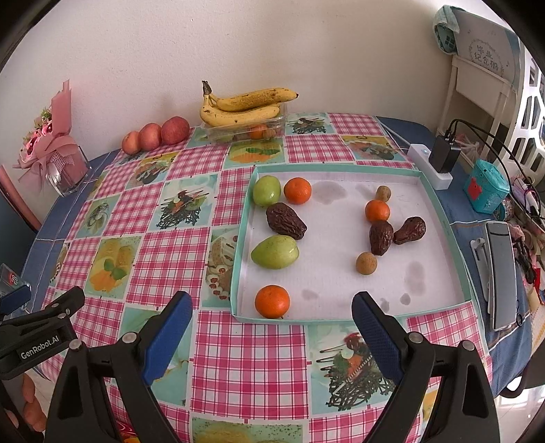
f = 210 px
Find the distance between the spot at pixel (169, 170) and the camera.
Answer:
Roughly 16.0 in from the viewpoint.
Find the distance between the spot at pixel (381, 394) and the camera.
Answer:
Roughly 5.5 in from the viewpoint.
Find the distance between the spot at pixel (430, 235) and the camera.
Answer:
Roughly 9.8 in from the viewpoint.
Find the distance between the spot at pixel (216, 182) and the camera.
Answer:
Roughly 14.2 in from the viewpoint.
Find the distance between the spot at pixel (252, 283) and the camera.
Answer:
Roughly 9.4 in from the viewpoint.
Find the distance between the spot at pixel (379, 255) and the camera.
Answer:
Roughly 9.2 in from the viewpoint.
